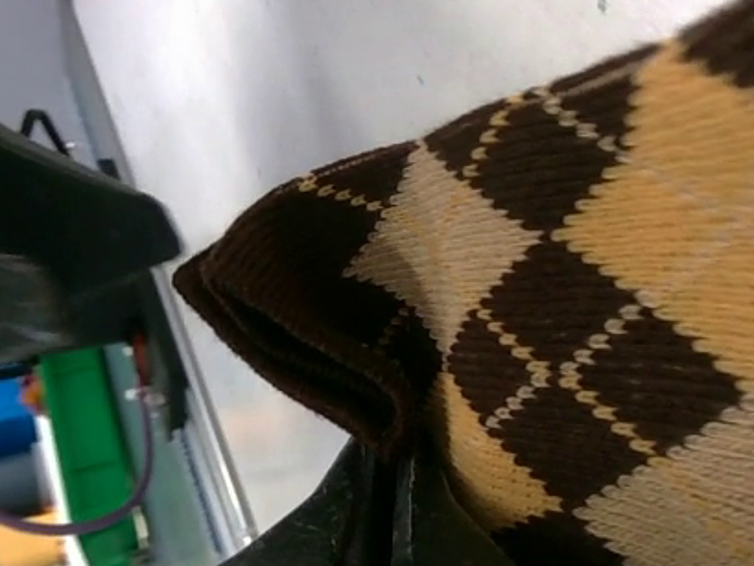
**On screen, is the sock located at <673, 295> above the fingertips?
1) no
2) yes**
2) yes

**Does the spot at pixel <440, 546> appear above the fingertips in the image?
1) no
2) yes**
1) no

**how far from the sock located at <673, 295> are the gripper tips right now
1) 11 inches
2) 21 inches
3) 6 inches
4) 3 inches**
4) 3 inches

